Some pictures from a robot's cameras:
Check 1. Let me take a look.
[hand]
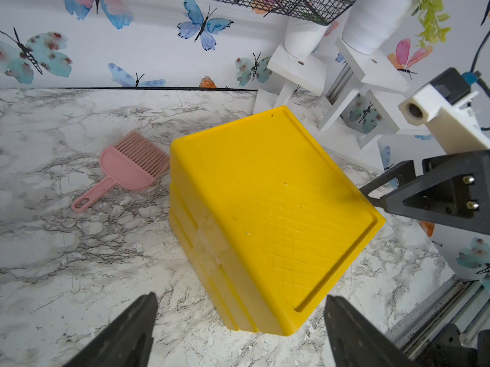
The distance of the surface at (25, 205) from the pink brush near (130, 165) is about 16.9 cm.
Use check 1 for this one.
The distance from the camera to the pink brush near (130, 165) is 41.5 cm.
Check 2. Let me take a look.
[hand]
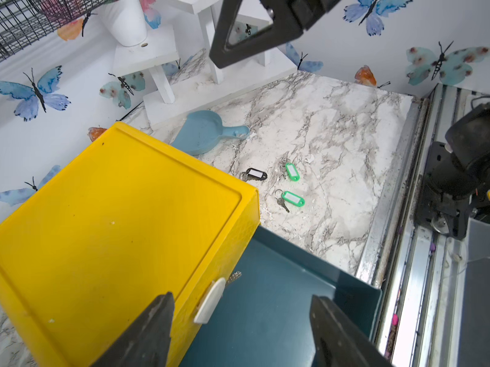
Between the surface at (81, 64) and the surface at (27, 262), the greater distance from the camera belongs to the surface at (81, 64).
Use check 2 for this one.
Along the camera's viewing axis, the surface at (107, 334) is 13.9 cm out.
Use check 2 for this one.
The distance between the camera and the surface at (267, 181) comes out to 45.2 cm.
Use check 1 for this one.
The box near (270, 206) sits 21.4 cm from the camera.
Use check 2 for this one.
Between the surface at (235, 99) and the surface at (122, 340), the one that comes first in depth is the surface at (122, 340).
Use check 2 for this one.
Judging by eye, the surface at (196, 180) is 20.0 cm from the camera.
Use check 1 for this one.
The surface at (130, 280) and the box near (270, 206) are 26.9 cm apart.
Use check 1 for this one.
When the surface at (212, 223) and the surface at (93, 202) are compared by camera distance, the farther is the surface at (93, 202).
